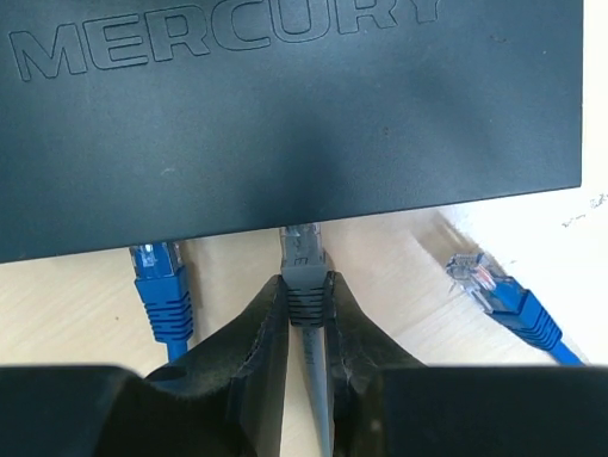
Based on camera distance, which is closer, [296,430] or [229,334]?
[229,334]

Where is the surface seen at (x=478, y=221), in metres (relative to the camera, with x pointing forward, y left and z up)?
(0.144, -0.054, 0.002)

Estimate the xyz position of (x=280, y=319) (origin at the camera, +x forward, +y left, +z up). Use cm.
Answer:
(11.4, 0.6, -2.2)

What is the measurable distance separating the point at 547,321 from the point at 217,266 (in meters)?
0.102

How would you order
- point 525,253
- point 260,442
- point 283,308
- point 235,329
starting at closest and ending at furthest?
point 260,442
point 235,329
point 283,308
point 525,253

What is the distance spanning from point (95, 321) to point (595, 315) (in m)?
0.165

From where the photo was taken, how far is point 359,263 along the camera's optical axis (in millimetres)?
149

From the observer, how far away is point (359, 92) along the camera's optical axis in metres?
0.111

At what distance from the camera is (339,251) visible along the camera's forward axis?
0.486ft

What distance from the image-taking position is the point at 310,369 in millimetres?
154

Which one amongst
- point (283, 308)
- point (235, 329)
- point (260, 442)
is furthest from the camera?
point (283, 308)

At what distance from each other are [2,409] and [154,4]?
0.097m

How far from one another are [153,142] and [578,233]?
0.423ft

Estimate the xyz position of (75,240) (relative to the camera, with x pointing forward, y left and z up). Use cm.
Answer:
(12.4, 5.9, -0.3)

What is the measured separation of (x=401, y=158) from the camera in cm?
11.4

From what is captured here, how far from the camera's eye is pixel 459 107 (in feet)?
0.362

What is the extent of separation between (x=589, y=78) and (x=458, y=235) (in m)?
0.059

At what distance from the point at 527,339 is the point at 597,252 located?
0.122 feet

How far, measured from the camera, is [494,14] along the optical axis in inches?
4.16

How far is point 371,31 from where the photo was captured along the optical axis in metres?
0.107

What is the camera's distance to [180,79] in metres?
0.111

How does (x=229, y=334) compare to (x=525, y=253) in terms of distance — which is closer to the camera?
(x=229, y=334)
